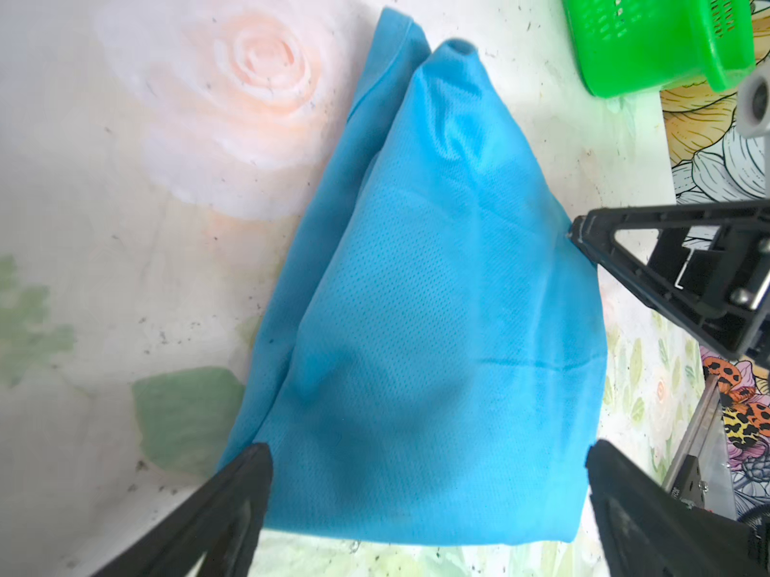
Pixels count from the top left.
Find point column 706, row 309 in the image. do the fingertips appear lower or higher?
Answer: Lower.
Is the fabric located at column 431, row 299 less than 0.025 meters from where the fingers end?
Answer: No.
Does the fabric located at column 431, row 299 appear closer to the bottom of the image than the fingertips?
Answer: No.
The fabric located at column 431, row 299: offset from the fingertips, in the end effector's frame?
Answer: Right by 0.001 meters; up by 0.023 meters; forward by 0.049 meters.
